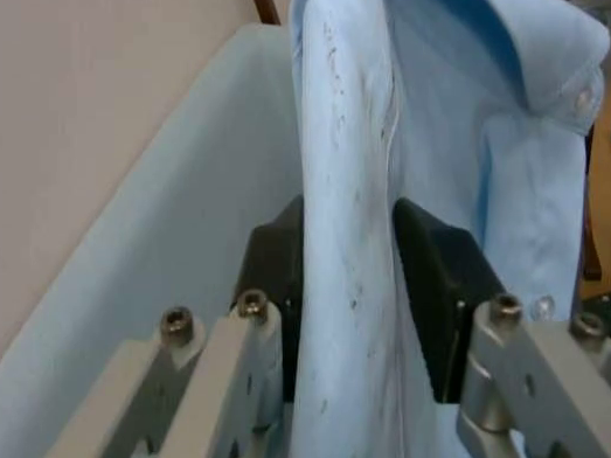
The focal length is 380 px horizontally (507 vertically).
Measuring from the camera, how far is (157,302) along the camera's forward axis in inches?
25.55

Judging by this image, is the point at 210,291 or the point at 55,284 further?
the point at 210,291

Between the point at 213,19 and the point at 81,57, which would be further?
the point at 213,19

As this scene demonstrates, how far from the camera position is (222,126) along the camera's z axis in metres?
0.80

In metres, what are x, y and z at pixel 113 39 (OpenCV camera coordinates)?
(-0.328, -0.244, 0.655)

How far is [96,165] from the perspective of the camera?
622 mm

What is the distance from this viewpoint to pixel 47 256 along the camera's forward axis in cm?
55.3

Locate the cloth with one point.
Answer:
(351, 181)

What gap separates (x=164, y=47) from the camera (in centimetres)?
73.6

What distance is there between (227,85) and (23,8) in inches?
14.28

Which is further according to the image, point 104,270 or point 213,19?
point 213,19

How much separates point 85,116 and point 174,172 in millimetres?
155

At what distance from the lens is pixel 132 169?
26.33 inches

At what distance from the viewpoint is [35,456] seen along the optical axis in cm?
49.3

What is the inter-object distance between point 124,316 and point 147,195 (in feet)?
0.53

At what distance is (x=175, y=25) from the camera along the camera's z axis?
2.495 feet

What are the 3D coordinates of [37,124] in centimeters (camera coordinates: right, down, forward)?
(-38.5, -11.3, 55.2)

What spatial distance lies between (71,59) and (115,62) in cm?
7.4
